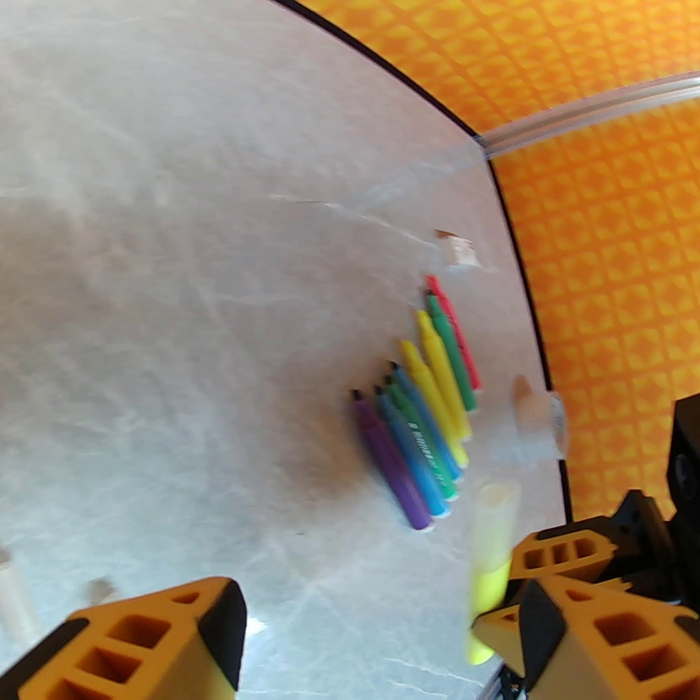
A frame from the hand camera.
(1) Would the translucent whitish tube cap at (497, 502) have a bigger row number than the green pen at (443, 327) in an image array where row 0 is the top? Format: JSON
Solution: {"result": "yes"}
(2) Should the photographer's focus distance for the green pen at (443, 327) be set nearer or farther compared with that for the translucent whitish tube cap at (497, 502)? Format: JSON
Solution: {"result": "farther"}
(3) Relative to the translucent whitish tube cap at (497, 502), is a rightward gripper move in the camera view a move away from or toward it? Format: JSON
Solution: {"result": "toward"}
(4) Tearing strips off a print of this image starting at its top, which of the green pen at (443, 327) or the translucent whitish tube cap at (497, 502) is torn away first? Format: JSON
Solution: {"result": "the green pen"}
